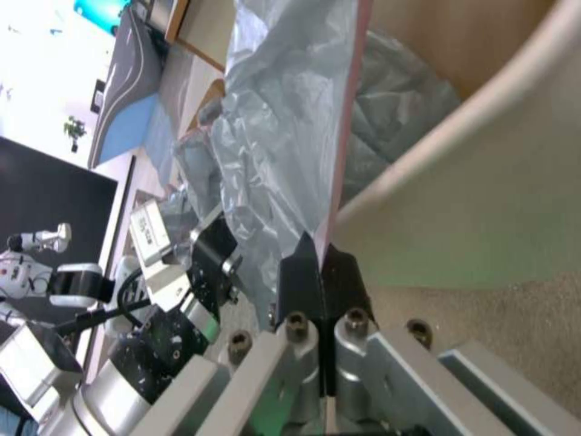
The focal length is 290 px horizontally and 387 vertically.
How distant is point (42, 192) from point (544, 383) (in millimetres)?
5476

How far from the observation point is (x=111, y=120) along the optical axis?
15.444 feet

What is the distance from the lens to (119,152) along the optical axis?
484.0 centimetres

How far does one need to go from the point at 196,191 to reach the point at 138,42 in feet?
16.75

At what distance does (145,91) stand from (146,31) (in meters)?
0.89

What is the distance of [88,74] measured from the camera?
15.261ft

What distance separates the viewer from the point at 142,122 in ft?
16.45

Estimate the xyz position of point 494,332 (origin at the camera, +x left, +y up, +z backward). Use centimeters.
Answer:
(-27.9, -11.9, -40.1)

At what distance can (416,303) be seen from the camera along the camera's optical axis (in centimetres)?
50.4

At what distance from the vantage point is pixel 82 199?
14.782 ft

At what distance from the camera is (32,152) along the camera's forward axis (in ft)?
13.78

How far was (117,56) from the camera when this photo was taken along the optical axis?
188.95 inches

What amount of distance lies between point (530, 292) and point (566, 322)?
0.04 metres

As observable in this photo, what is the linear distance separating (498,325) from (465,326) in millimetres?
45

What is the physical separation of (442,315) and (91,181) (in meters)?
5.36

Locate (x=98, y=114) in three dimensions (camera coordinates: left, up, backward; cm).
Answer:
(305.0, 122.7, -469.4)

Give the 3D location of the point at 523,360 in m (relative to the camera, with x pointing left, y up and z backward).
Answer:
(-0.295, -0.136, -0.369)

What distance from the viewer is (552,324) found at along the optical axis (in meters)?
0.35
